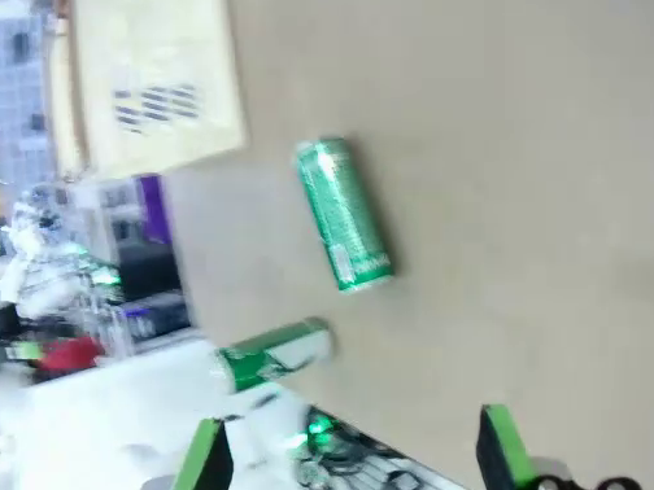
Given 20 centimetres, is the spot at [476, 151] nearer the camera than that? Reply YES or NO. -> NO
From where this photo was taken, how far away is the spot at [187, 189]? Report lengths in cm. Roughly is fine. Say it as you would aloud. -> seventy-nine centimetres
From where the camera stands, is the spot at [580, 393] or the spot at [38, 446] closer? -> the spot at [580, 393]
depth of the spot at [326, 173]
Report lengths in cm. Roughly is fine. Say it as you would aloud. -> forty centimetres
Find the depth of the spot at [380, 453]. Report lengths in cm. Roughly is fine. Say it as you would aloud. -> sixty-nine centimetres
